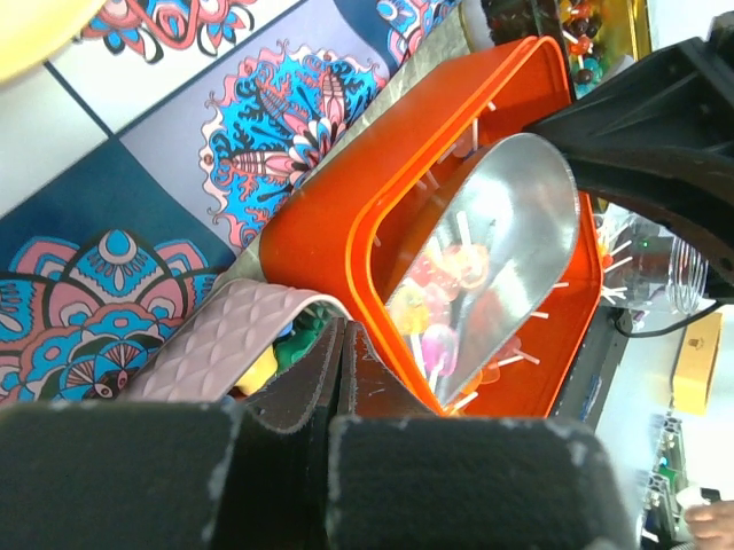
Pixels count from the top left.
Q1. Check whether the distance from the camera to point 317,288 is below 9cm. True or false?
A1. false

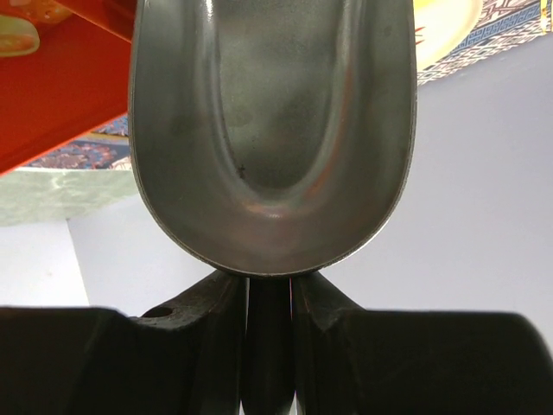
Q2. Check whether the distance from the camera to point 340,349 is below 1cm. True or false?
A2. false

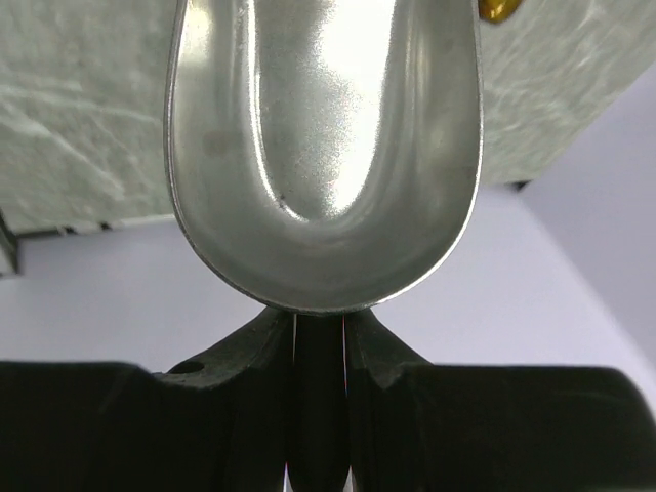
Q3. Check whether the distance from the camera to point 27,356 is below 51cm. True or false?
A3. true

